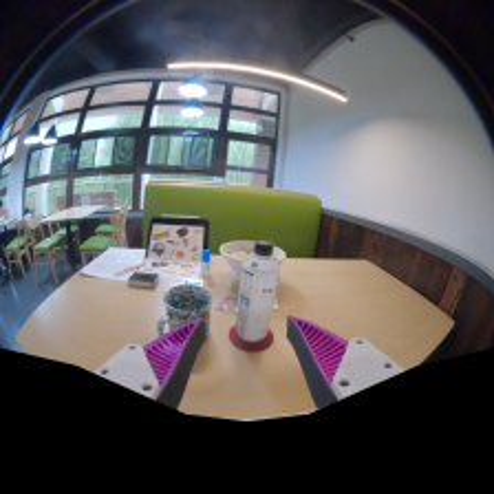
width across the white bottle at <259, 274>: 0.06 metres
the black cap camera distance: 0.30 metres
distance between the tablet at <181, 239> and the white bottle at <259, 274>: 0.51 metres
further back: the dark red coaster or the tablet at <181, 239>: The tablet
